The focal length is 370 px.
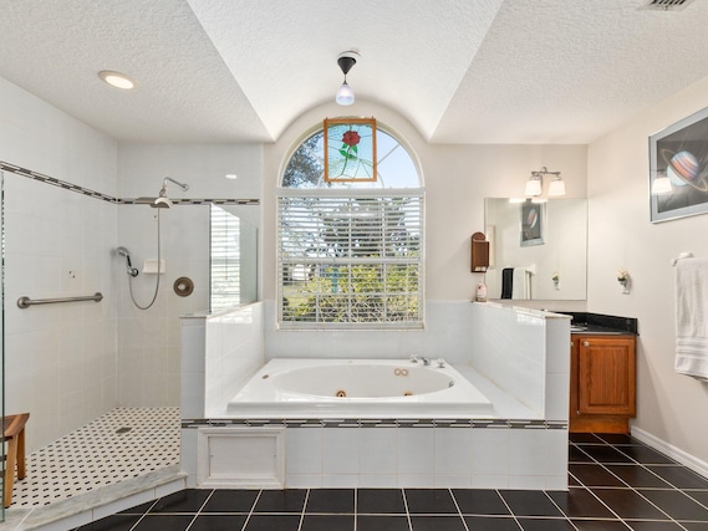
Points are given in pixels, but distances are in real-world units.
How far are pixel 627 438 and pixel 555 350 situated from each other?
138cm

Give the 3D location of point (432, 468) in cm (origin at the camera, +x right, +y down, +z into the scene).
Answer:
(45, 117, 210)

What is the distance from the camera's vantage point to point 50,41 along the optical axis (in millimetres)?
1862

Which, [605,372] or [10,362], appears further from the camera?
[605,372]

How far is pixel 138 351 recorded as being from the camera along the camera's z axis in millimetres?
3159

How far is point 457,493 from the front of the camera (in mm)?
2052

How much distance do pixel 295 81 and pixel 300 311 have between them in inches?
73.0

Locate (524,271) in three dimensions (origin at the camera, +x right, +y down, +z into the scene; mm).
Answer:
(1523, 56, 3262)

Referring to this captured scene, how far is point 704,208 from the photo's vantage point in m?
2.23

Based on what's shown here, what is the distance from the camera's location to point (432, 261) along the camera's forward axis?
3260 mm

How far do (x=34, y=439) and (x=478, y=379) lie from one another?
304cm

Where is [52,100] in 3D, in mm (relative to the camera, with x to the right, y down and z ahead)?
(-2008, -1104, 2465)

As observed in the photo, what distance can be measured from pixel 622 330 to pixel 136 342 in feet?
13.1

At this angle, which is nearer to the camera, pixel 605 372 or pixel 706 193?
pixel 706 193

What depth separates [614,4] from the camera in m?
1.63

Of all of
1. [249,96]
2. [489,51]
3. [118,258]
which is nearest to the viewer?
[489,51]

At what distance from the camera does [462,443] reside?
2.11 meters

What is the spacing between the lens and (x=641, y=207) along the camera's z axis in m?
2.74

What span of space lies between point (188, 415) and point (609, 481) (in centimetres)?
251

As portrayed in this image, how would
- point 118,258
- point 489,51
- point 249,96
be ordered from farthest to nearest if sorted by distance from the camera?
point 118,258, point 249,96, point 489,51

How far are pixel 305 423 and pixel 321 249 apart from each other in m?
1.57

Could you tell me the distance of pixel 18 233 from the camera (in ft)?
7.56
